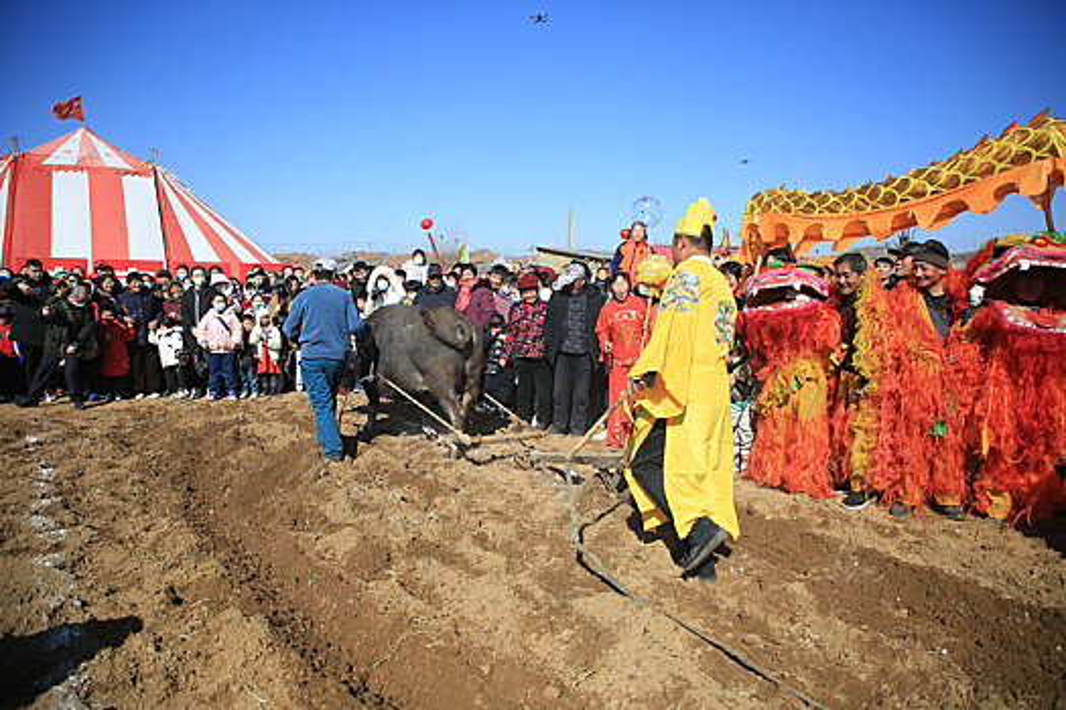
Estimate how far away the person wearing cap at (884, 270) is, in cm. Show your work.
Opposite edges: (880, 256), (893, 285)
Real size ≈ 36.1 cm
Size in the image = √((893 − 880)² + (285 − 256)²) = 32 px
Focal length ≈ 580 px
Distance from the camera = focal length × real size / size in the image = 580 × 36.1 / 32 = 654.3 cm
